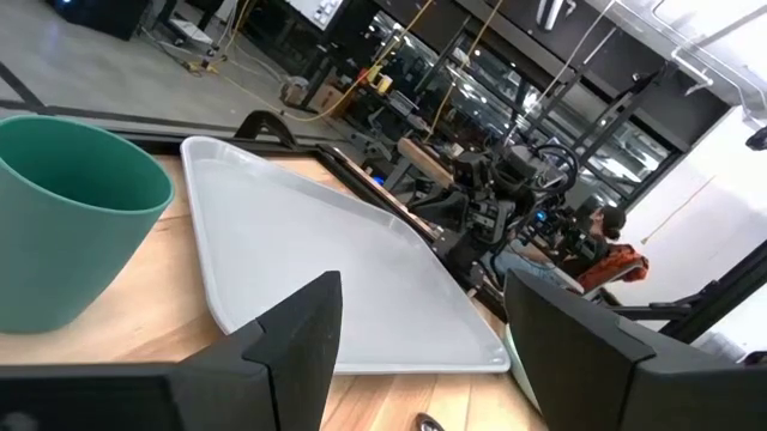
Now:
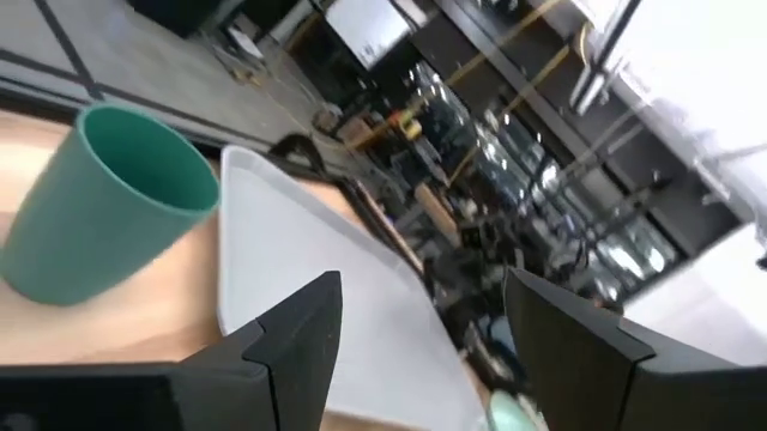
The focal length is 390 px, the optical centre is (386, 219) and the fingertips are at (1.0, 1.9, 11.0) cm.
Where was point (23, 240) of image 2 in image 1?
out of view
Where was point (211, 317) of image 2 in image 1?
[206, 314]
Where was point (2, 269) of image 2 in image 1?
out of view
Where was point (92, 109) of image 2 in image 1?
[2, 123]
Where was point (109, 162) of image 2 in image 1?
[42, 180]
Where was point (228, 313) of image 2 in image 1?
[222, 310]
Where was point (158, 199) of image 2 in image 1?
[110, 206]
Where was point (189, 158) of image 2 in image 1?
[133, 156]
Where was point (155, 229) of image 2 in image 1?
[116, 235]
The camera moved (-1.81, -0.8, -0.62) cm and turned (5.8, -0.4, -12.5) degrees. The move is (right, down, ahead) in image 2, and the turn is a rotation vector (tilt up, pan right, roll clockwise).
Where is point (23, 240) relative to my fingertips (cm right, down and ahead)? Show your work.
Same point in image 1: out of view, so can't triangulate
Depth ~ 20.0 cm
Right of the camera ~ -18.9 cm
Down from the camera ~ 1.1 cm
Offset = (right, down, depth) - fingertips = (-18.9, 1.1, 20.0) - (1.0, 1.9, 11.0) = (-19.9, -0.8, 9.0) cm
Is that point where the fingertips would close? no
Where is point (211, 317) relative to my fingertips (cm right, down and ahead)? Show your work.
Same point in image 1: (206, 314)
Lens distortion: small
With the camera's turn undone = (206, 314) rotated by (-5.8, 0.4, 12.5) degrees = (184, 314)
Shift in x = 184 - 211 = -27 px
Pixels from centre = 184 - 386 = -202 px
Depth = (focal length * move right - pixels from centre * move ahead) / shift = (390 * (-1.81) - (-202) * (-0.62)) / (-27) = (-705.9 - 125.24) / (-27) = -831.14 / (-27) = 30.8 cm
Right of the camera ~ -14.0 cm
Down from the camera ~ 7.8 cm
Offset = (right, down, depth) - fingertips = (-14.0, 7.8, 30.8) - (1.0, 1.9, 11.0) = (-15.0, 5.9, 19.8) cm
Is that point where the fingertips would close? no
